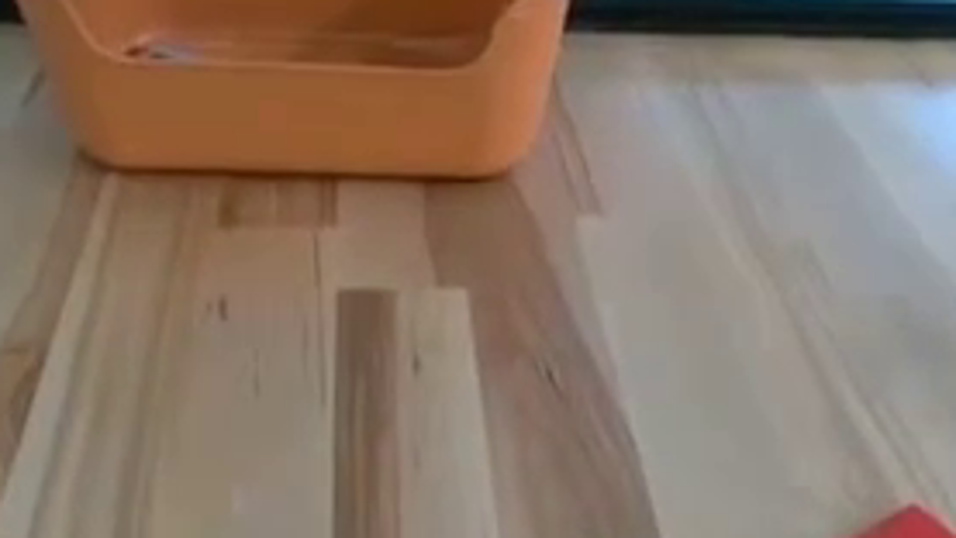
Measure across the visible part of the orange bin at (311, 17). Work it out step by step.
Physical size ~ 18.4 cm
Edges: (23, 8), (565, 25)
Size in the image = sqrt((565 - 23)**2 + (25 - 8)**2) = 542 px
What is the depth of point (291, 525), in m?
0.30
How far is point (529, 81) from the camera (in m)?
0.40
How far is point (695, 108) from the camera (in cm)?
50.6
